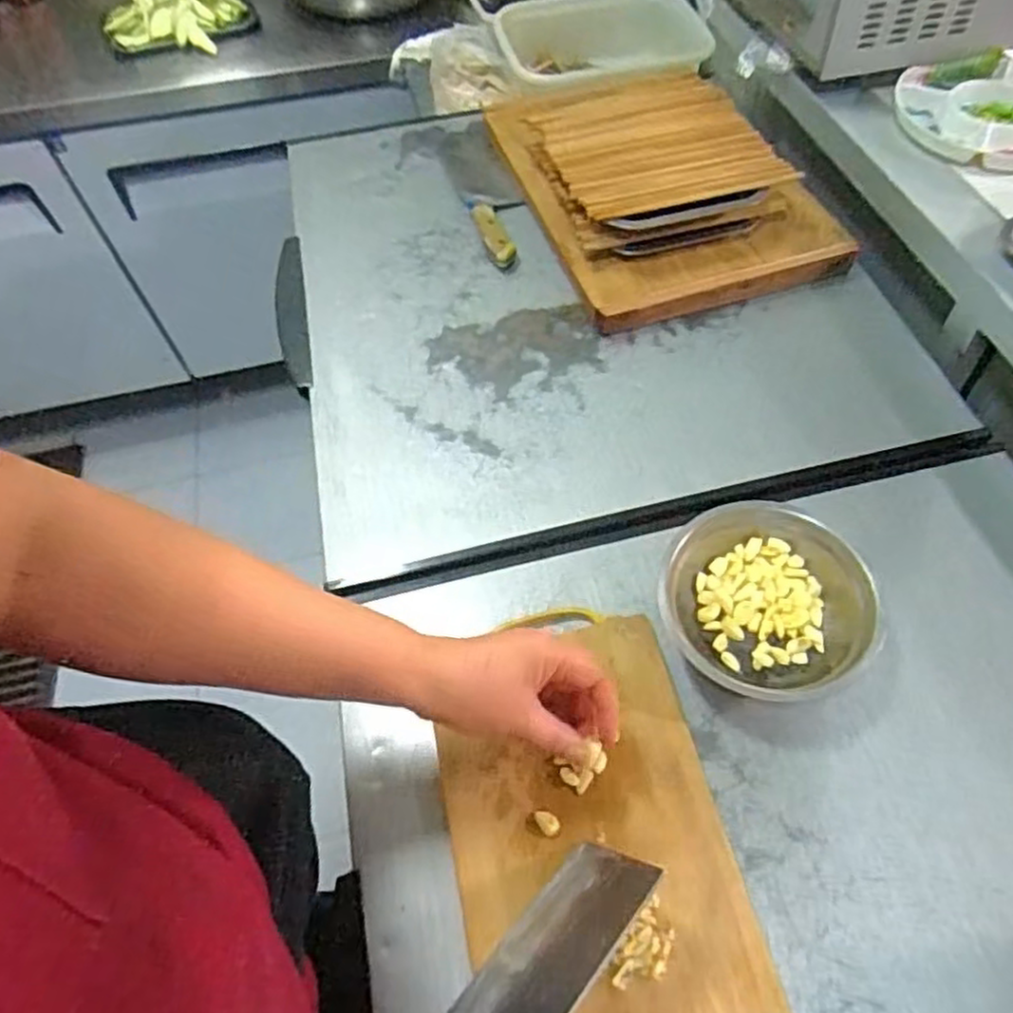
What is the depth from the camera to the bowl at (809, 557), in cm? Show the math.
Edges: (660, 602), (878, 602)
Actual size across the view ≈ 17.1 cm
Size in the image = 878 - 660 = 218 px
Focal length ≈ 720 px
Depth = focal length · actual size / size in the image = 720 · 17.1 / 218 = 56.5 cm
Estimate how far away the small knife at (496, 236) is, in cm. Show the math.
Edges: (477, 199), (511, 271)
Actual size across the view ≈ 9.4 cm
Size in the image = √((511 - 477)² + (271 - 199)²) = 80 px
Depth = focal length · actual size / size in the image = 720 · 9.4 / 80 = 84.6 cm
